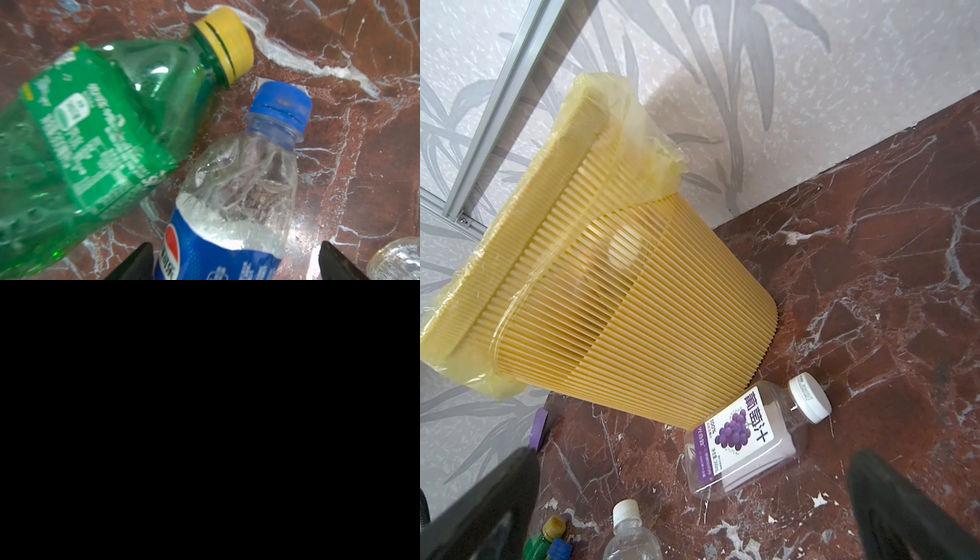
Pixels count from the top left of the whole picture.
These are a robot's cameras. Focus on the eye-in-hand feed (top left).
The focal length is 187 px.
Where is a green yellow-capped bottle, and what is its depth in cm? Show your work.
Position in the image: (85, 142)
Edges: (40, 72), (138, 201)
Apparent size = sqrt((138 - 40)**2 + (201 - 72)**2) = 162 px
Actual size ~ 6.5 cm
Depth = focal length * actual size / apparent size = 187 * 6.5 / 162 = 7.5 cm
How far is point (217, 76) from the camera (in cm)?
8.8
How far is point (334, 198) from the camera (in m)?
0.13
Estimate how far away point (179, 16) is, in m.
0.10
